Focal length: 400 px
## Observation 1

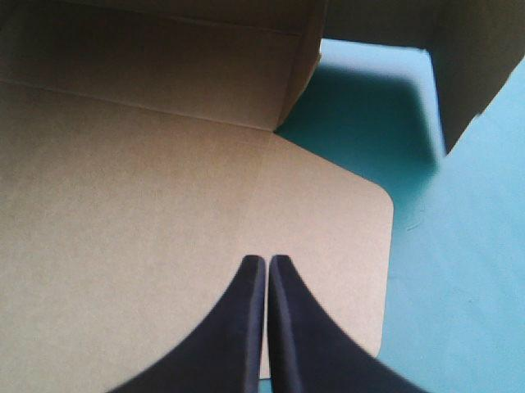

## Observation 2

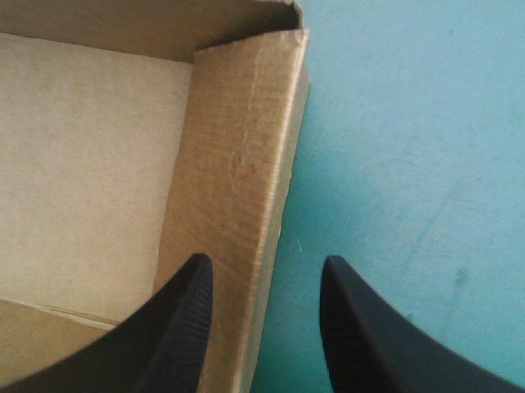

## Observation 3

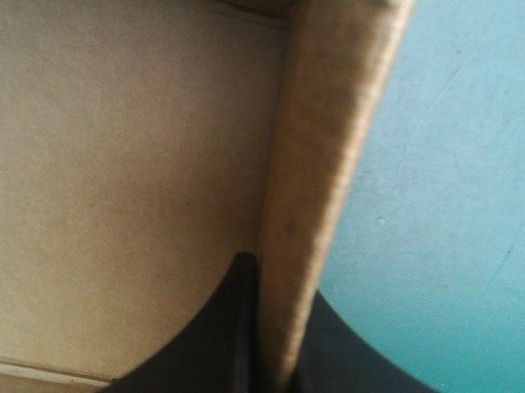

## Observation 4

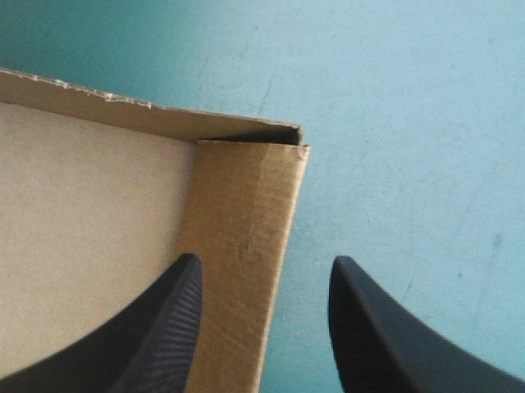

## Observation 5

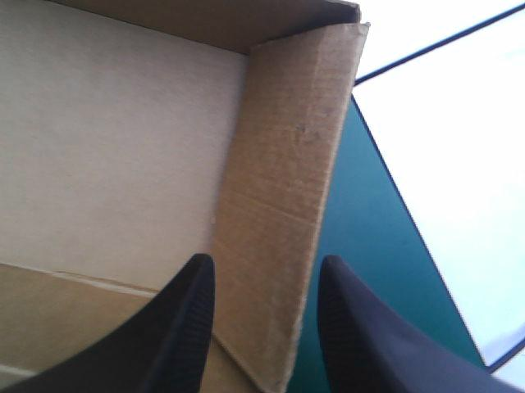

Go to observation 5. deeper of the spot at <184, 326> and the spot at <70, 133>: spot at <70, 133>
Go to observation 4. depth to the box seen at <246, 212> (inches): 8.0
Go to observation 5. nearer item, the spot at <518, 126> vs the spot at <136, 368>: spot at <136, 368>
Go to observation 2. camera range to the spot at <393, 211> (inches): 9.8
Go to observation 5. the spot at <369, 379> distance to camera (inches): 2.8
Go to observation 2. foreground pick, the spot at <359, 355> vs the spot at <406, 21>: spot at <359, 355>
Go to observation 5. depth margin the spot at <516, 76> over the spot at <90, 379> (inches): 10.0
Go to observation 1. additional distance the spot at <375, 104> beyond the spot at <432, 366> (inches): 3.1
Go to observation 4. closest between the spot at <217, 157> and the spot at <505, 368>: spot at <217, 157>
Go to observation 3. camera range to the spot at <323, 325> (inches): 3.2
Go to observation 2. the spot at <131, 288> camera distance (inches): 10.5
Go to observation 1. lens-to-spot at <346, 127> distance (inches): 11.0
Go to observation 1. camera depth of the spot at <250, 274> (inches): 4.1
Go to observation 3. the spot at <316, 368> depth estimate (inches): 2.6
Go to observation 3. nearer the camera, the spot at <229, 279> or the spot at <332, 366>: spot at <332, 366>
